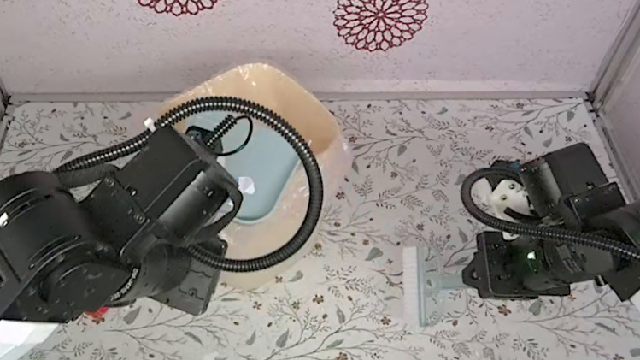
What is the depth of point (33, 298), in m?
0.359
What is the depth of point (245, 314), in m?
0.953
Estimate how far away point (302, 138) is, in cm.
43.2
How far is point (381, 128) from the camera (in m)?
1.197
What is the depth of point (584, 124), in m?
1.203
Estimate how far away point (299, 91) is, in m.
0.885
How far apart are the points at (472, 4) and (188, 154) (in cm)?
87.7
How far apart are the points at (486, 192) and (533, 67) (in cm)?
63.8
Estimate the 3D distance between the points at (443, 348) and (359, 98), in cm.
52.1
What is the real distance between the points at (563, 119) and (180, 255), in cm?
96.1
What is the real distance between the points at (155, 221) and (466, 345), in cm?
66.2
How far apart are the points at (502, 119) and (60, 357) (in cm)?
87.9
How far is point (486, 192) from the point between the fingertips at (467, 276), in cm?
11.1
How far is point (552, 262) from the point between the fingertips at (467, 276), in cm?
16.7
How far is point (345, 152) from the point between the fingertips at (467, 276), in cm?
21.7
